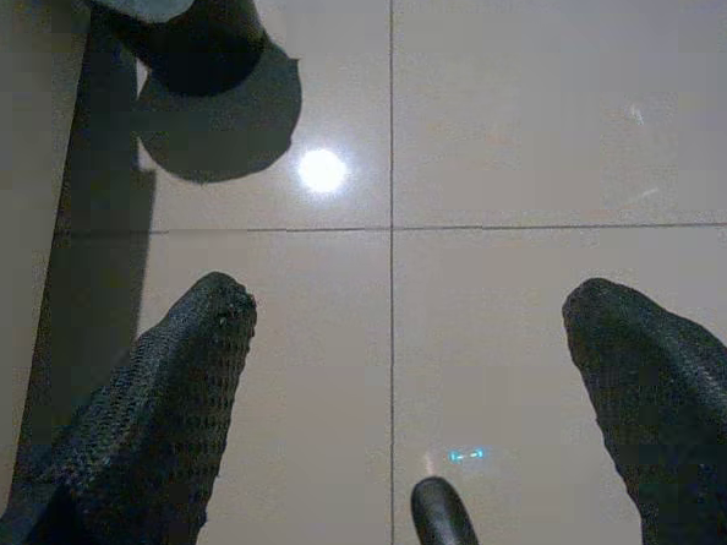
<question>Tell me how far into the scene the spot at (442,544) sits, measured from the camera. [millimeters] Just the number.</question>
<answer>612</answer>
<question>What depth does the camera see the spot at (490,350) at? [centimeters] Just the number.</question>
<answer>70</answer>
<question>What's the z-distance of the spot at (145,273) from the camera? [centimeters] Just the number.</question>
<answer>81</answer>
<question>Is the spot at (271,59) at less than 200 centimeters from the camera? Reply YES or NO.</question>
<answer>YES</answer>
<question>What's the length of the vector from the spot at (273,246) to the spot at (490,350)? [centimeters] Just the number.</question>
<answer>36</answer>
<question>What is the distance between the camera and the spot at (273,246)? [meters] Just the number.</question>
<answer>0.78</answer>
